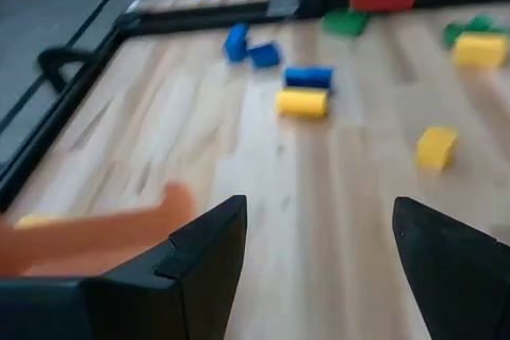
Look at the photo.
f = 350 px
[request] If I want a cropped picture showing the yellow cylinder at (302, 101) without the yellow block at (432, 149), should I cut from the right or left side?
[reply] right
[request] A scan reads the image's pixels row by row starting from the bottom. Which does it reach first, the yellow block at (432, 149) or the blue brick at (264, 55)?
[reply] the yellow block
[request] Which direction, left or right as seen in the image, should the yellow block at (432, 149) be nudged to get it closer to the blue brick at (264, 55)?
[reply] left
